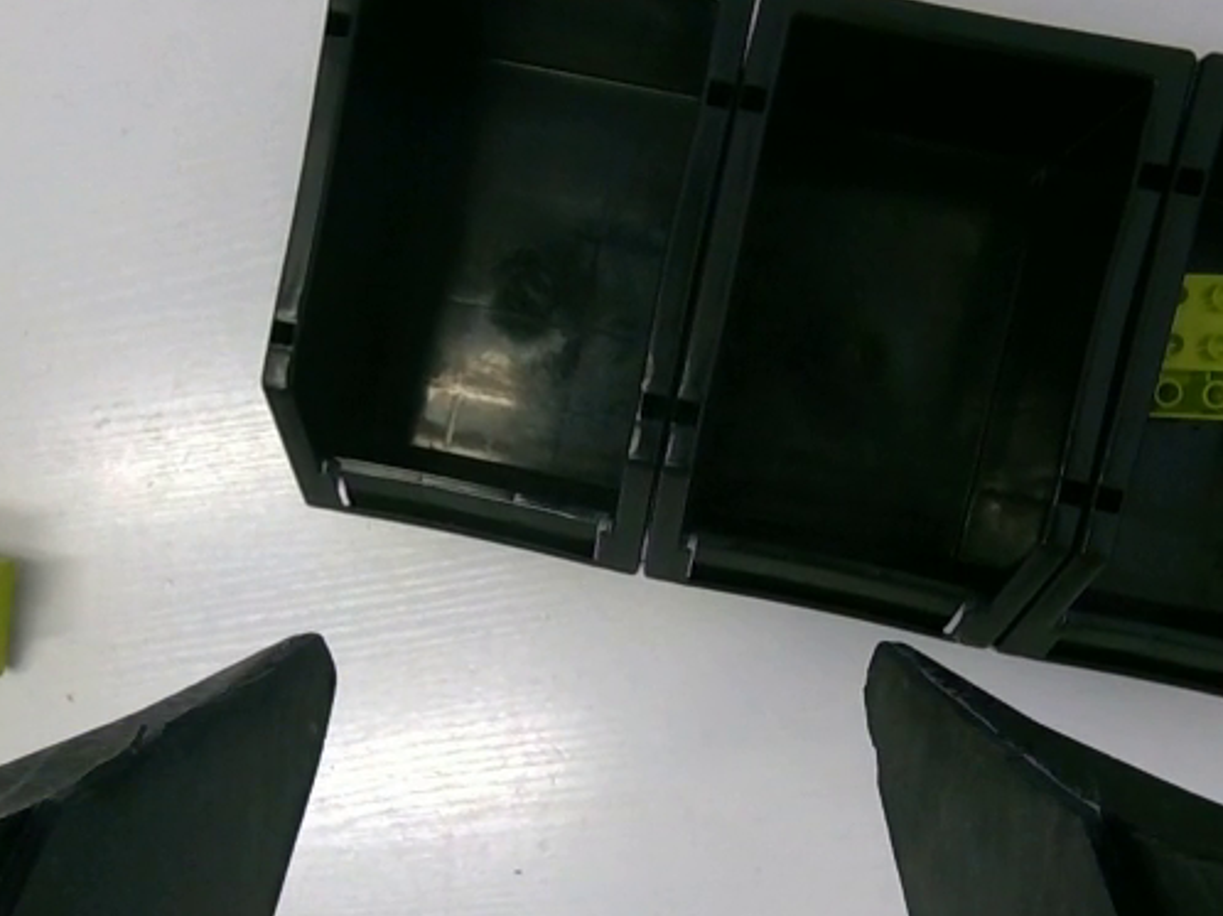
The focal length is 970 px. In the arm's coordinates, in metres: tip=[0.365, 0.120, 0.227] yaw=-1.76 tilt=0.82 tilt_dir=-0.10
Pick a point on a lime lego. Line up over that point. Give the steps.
Lime lego: pixel (1199, 349)
Spot straight below the gripper: (669, 567)
Offset right in the image ≈ 0.174 m
Offset up in the image ≈ 0.072 m
Image right, in the arm's axes = (cos(yaw), sin(yaw)) = (cos(-1.76), sin(-1.76)) = (-0.188, -0.982)
Image up, in the arm's axes = (-sin(yaw), cos(yaw)) = (0.982, -0.188)
Move = offset right * image right + offset up * image up = 0.174 * (-0.188, -0.982) + 0.072 * (0.982, -0.188) = (0.038, -0.184) m
Target = tip + move = (0.365, 0.120) + (0.038, -0.184) = (0.403, -0.064) m
Length of the move = sqrt(0.038^2 + (-0.184)^2) = 0.188 m
Lined up before the move (within 0.02 m)? 0.188 >= 0.02, so no
